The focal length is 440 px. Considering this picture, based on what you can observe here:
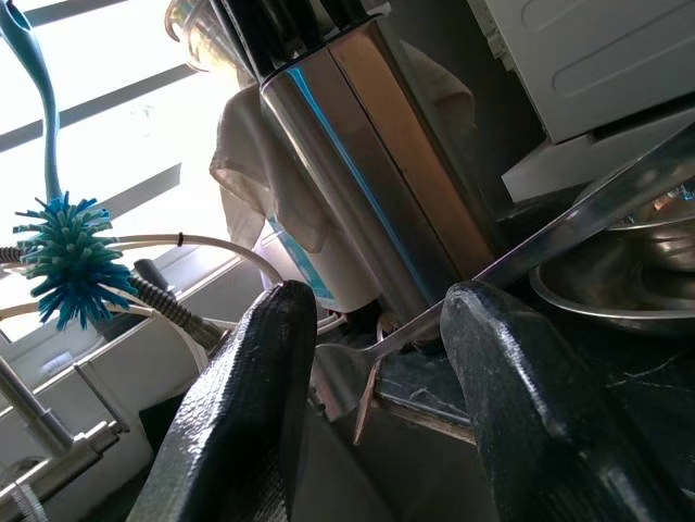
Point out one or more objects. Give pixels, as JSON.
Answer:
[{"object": "metal utensil", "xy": [512, 262]}]

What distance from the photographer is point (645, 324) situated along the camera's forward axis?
19.1 centimetres

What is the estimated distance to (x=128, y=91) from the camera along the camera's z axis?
0.49m

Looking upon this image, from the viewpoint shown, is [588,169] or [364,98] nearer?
[364,98]

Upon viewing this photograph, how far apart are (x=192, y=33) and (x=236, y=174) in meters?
0.17

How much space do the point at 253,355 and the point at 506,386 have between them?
40mm

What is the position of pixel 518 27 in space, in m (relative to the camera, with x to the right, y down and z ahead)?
(0.198, -0.273, 0.505)

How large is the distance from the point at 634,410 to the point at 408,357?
0.18 m

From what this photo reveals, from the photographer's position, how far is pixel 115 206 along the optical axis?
19.39 inches

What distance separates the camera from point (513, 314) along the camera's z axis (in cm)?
7.5

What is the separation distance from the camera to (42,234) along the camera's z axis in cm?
28.2

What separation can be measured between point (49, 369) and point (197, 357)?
0.14m

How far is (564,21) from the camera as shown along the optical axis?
46.7cm

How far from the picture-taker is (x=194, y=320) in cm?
31.7

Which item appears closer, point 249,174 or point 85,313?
point 85,313

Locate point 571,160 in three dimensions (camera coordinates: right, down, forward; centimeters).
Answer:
(27.4, -12.2, 53.1)

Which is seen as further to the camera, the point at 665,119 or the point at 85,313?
the point at 665,119

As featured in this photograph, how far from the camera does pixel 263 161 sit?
0.40 meters
